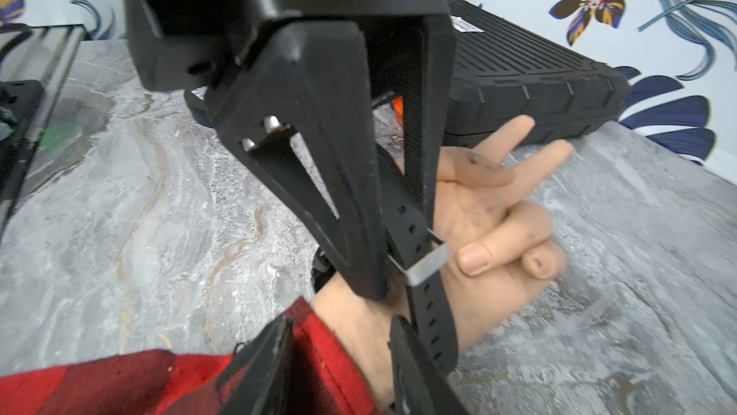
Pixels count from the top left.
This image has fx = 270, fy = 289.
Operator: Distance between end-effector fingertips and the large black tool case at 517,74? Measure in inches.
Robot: 12.8
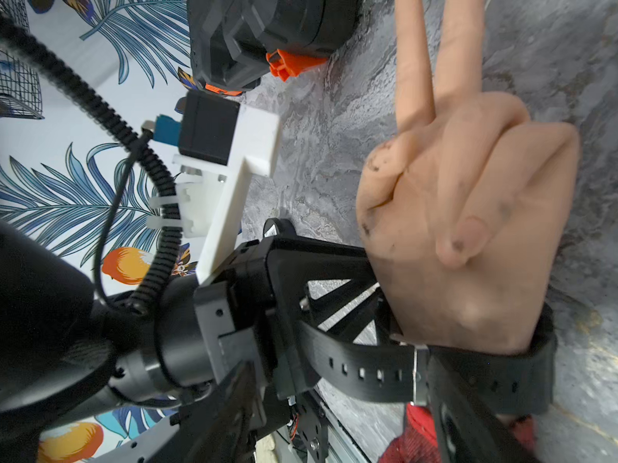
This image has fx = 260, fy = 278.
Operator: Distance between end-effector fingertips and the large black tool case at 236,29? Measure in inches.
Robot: 10.5
